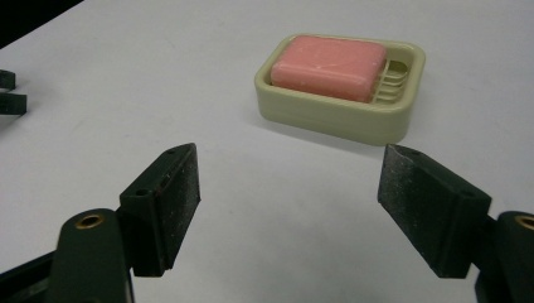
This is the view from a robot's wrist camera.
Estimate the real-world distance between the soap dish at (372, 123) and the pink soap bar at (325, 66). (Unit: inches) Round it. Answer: The distance is about 2 inches.
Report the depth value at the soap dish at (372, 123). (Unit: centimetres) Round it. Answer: Close to 19 centimetres.
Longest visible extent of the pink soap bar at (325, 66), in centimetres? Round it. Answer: Around 7 centimetres long.
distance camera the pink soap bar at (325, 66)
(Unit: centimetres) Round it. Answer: 20 centimetres.
